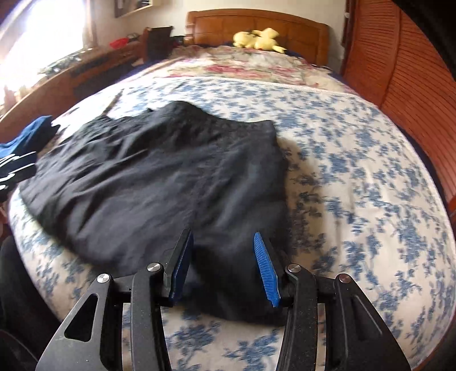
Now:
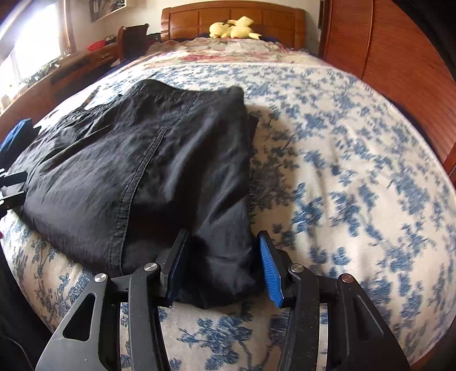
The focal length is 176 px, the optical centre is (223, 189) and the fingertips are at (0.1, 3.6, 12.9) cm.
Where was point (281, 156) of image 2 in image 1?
[306, 202]
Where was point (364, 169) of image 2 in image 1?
[374, 217]
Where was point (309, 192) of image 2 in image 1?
[327, 241]
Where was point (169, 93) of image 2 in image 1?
[204, 121]
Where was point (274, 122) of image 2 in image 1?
[301, 162]
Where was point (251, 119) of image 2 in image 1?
[283, 161]
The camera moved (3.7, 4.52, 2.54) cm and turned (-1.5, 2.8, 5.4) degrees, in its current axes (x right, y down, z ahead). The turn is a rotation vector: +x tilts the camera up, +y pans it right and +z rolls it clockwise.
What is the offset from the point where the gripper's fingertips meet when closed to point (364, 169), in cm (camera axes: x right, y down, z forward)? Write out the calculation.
In image 1: (374, 217)
Lens distortion: too large to triangulate
Estimated depth: about 18.5 cm
Right of the camera: about 19.6 cm
Down from the camera: about -2.7 cm
From the fingertips = (right, down, depth) - fingertips = (19.6, -2.7, 18.5) - (0.1, 3.6, 12.9) = (19.5, -6.3, 5.6) cm
Between the fingers? no
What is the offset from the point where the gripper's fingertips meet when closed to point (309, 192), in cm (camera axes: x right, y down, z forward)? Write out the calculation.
In image 1: (327, 241)
Lens distortion: too large to triangulate
Estimated depth: about 16.7 cm
Right of the camera: about 8.9 cm
Down from the camera: about 0.3 cm
From the fingertips = (right, down, depth) - fingertips = (8.9, 0.3, 16.7) - (0.1, 3.6, 12.9) = (8.8, -3.3, 3.8) cm
Between the fingers? no
